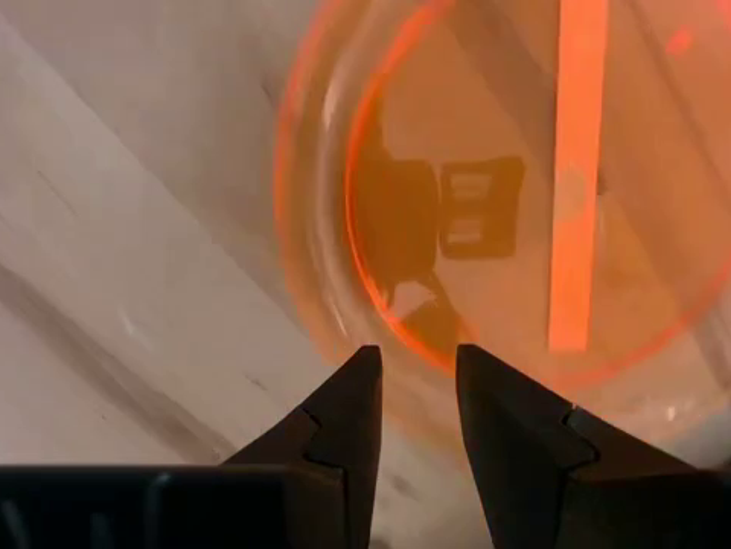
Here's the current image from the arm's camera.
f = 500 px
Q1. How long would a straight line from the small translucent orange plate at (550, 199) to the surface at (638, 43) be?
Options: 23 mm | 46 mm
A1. 46 mm

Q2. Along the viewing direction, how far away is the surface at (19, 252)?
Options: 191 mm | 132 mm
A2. 132 mm

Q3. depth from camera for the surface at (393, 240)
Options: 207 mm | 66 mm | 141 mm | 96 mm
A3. 141 mm

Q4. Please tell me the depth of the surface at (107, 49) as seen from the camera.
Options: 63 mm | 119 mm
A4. 119 mm

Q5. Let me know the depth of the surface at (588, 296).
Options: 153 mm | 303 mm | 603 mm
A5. 153 mm

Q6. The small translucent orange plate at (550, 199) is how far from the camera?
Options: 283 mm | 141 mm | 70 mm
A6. 141 mm

